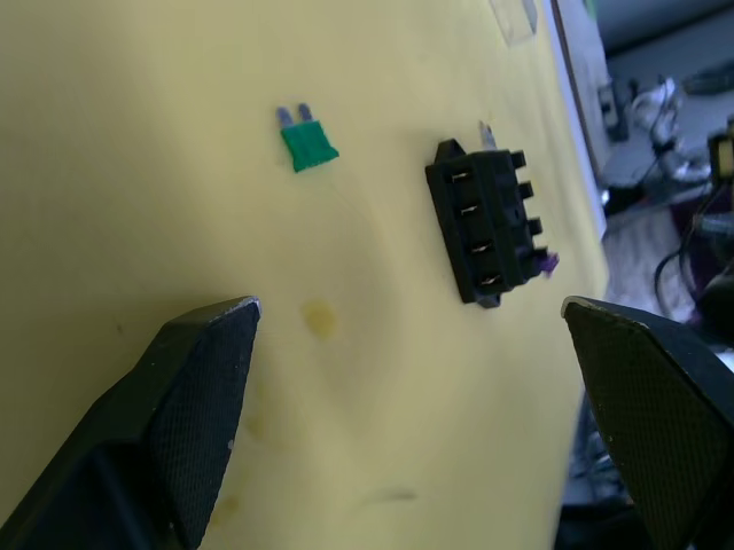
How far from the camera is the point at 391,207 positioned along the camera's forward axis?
17.4 cm

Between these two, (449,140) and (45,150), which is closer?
(45,150)

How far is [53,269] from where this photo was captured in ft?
0.253

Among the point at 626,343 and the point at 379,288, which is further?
the point at 379,288

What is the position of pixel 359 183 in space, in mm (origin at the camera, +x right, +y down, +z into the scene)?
(-1, -31, 155)

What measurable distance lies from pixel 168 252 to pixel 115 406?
4.0 cm

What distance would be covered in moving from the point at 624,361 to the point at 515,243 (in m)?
0.131

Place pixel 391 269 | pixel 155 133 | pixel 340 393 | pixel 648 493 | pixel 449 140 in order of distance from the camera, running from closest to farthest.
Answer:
pixel 648 493 < pixel 155 133 < pixel 340 393 < pixel 391 269 < pixel 449 140

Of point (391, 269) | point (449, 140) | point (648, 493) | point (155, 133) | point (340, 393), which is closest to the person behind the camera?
point (648, 493)

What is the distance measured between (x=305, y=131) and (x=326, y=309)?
5.3 cm

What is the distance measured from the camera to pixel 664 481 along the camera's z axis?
0.067m

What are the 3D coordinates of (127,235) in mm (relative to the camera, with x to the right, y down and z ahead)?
(-46, -8, 88)

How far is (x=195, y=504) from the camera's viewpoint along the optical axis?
0.069 metres

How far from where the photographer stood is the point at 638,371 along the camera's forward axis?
0.242 ft

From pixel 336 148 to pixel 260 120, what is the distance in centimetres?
3.1

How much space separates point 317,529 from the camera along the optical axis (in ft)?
0.351

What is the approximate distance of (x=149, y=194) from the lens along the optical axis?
92mm

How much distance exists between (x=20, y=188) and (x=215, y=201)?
37mm

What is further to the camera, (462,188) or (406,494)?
(462,188)

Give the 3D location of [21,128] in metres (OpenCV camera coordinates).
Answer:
(-0.059, -0.025, 0.077)

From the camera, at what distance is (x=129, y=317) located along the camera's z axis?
0.281 ft

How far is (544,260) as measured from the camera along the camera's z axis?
22.3cm

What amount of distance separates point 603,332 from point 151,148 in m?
0.098
